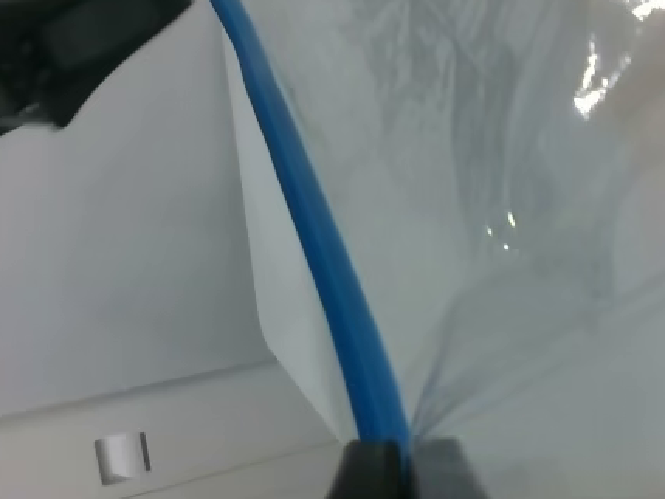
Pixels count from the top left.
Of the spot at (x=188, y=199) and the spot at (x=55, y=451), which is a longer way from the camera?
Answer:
the spot at (x=55, y=451)
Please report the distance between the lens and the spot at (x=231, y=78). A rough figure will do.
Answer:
about 75 centimetres
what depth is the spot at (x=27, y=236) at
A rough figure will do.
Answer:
about 77 centimetres
